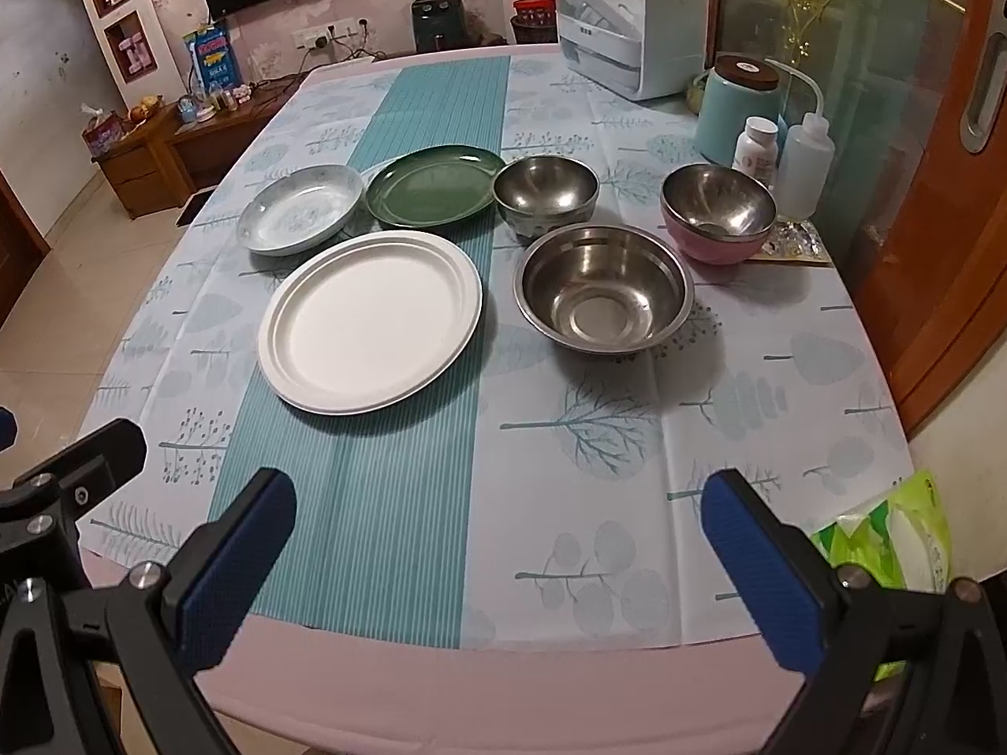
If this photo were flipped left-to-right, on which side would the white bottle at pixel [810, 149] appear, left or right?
left
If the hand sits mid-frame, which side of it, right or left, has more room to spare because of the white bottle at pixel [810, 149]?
left
